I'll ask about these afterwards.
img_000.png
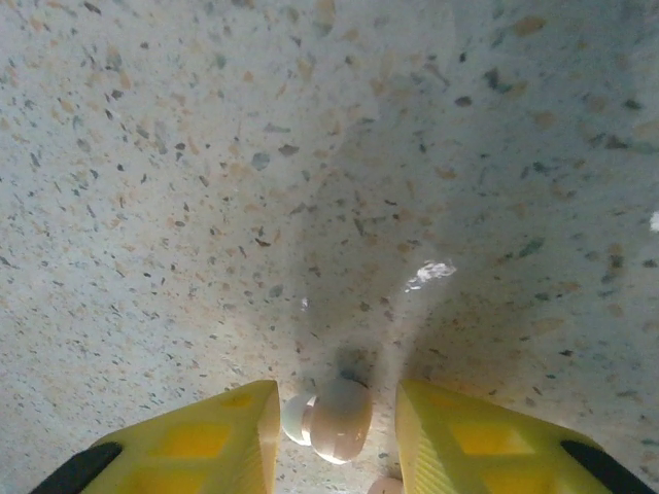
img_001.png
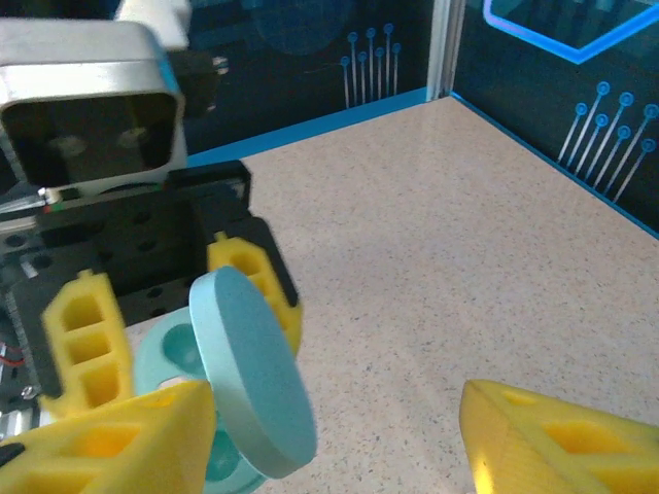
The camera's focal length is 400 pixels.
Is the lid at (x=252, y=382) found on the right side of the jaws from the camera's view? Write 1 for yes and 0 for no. 0
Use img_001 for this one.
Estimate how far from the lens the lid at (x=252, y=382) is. I'd estimate 10 cm.
